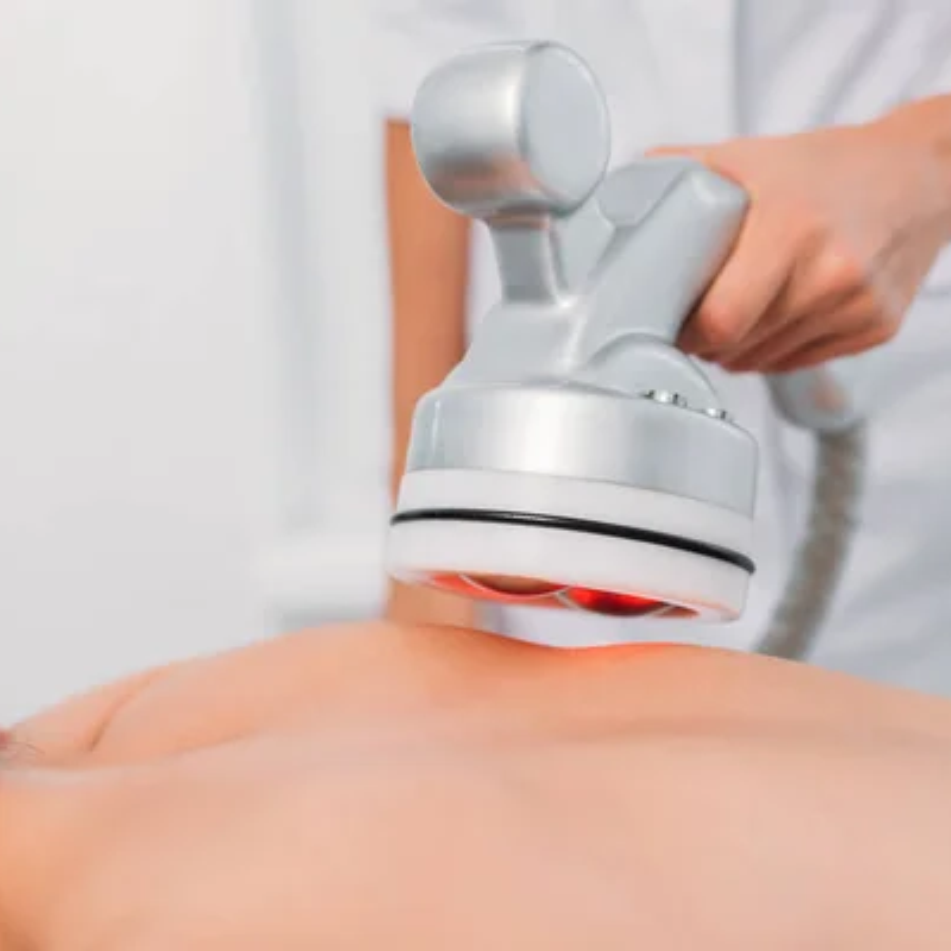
1. Range to the black rubber ring on device @ (576, 528)?
73.0 centimetres
2. How far off is the silver massage device @ (597, 376) from whoever took this picture?
75.6 centimetres
3. Depth ordering question: the surface at (586, 379) in front of the surface at (830, 305) relative to the camera? (Y/N)
Y
